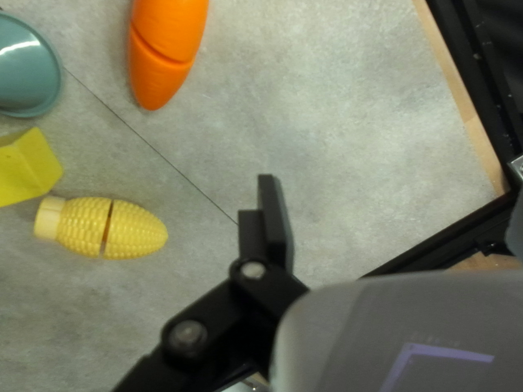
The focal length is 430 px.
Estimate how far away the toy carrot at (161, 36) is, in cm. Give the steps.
Real size: about 3.2 cm
Opposite edges: (129, 31), (200, 42)
Size in the image = sqrt((200 - 129)^2 + (42 - 31)^2) = 72 px
Distance from the camera = focal length * real size / size in the image = 430 * 3.2 / 72 = 19.1 cm
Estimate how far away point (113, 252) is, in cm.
25.4
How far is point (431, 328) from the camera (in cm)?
7.2
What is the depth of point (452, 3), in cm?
23.5
